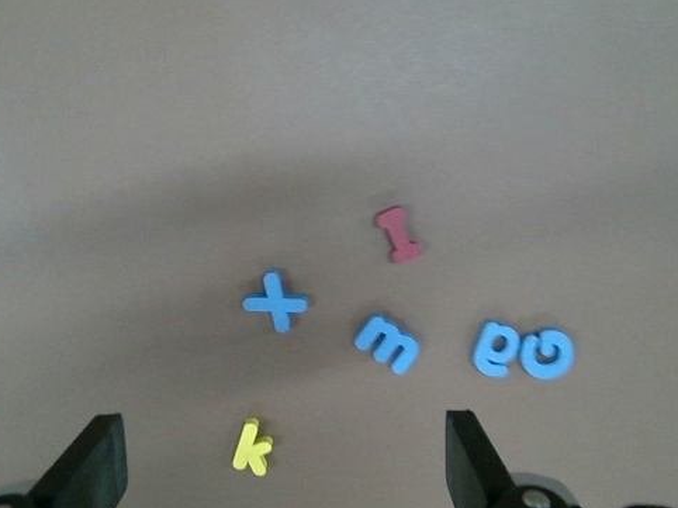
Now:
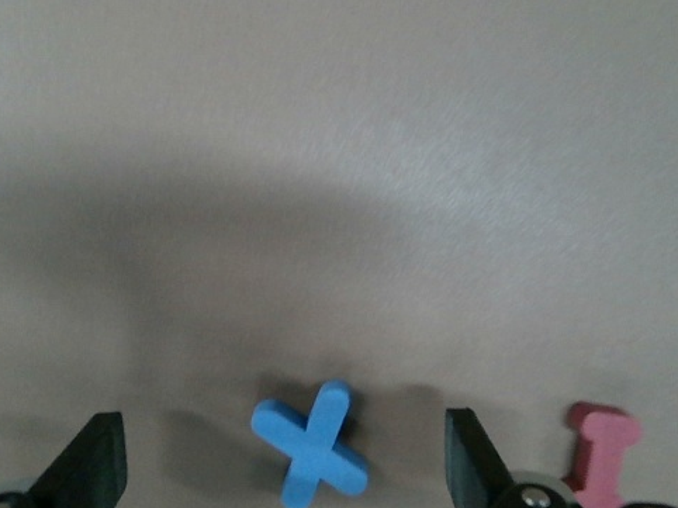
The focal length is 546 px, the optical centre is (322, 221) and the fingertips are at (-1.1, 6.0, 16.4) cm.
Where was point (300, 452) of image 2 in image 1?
[272, 306]
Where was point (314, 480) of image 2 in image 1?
[284, 314]
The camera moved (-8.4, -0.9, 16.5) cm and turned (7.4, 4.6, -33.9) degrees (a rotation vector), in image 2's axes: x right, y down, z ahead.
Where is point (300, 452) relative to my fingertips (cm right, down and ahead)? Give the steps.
In image 1: (272, 306)
Lens distortion: small
With the camera's turn undone = (272, 306) rotated by (-7.4, -4.6, 33.9) degrees = (167, 320)
Parallax in x = 167 - 300 = -133 px
Pixels from centre = 167 - 322 = -155 px
Depth = (focal length · move right - pixels from centre · move ahead) / parallax = (546 · (-8.4) - (-155) · 16.5) / (-133) = (-4586.4 - (-2557.5)) / (-133) = -2028.9 / (-133) = 15.3 cm
Right of the camera = (x - centre x) · depth / focal length = (300 - 322) · 15.3 / 546 = -0.6 cm
Down from the camera = (y - centre y) · depth / focal length = (452 - 221) · 15.3 / 546 = 6.5 cm
From the fingertips = (right, down, depth) - fingertips = (-0.6, 6.5, 15.3) - (-1.1, 6.0, 16.4) = (0.5, 0.5, -1.1) cm
Between the fingers? yes
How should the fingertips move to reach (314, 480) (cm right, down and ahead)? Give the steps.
In image 1: (284, 314)
Lens distortion: small
With the camera's turn undone = (284, 314) rotated by (-7.4, -4.6, 33.9) degrees = (172, 334)
Parallax in y = 334 - 480 = -146 px
Pixels from centre = 334 - 221 = 113 px
Depth = (focal length · move down - pixels from centre · move ahead) / parallax = (546 · (-0.9) - 113 · 16.5) / (-146) = (-491.4 - 1864.5) / (-146) = -2355.9 / (-146) = 16.1 cm
Right of the camera = (x - centre x) · depth / focal length = (314 - 322) · 16.1 / 546 = -0.2 cm
Down from the camera = (y - centre y) · depth / focal length = (480 - 221) · 16.1 / 546 = 7.6 cm
From the fingertips = (right, down, depth) - fingertips = (-0.2, 7.6, 16.1) - (-1.1, 6.0, 16.4) = (0.9, 1.6, -0.3) cm
Between the fingers? maybe
